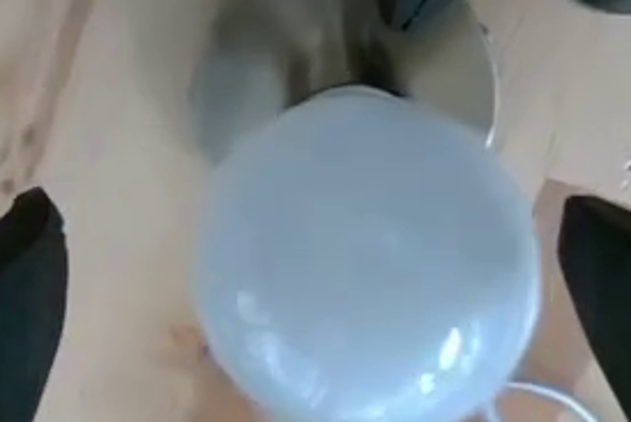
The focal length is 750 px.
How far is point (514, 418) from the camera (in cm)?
28.0
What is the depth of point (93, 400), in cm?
29.4
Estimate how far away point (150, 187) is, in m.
0.272
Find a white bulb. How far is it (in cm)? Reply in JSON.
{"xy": [367, 254], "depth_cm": 11.5}
